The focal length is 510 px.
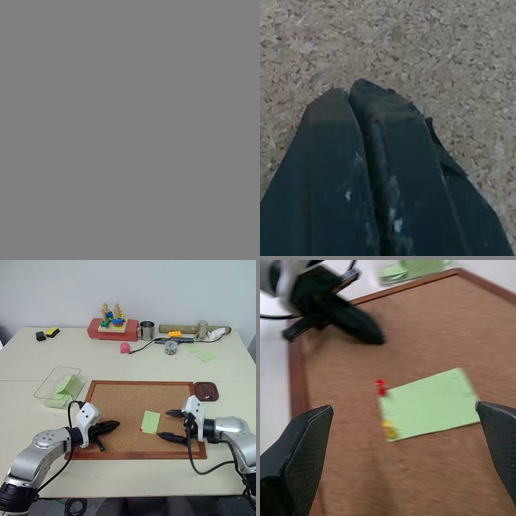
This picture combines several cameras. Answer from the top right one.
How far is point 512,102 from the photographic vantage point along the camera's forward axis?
11.7 centimetres

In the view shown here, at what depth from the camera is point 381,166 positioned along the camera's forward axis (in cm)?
7.0

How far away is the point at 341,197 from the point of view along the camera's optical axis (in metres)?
0.065

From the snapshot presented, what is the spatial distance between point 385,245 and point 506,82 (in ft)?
0.219

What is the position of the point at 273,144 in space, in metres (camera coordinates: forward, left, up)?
(0.102, 0.023, -0.003)

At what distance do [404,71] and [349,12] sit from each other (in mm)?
20

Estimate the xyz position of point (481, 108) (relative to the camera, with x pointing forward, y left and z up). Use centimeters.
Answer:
(11.4, -2.0, 0.4)

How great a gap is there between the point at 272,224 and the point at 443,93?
5.9cm

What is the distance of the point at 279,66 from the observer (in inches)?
4.30

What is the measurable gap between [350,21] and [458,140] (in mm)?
37

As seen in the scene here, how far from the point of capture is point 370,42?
11.6 centimetres

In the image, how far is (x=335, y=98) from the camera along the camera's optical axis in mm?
97

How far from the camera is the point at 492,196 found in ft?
0.349

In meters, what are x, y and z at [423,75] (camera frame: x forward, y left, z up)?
(0.115, -0.008, 0.012)

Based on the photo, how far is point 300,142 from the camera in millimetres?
82

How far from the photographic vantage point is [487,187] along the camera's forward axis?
0.351 feet
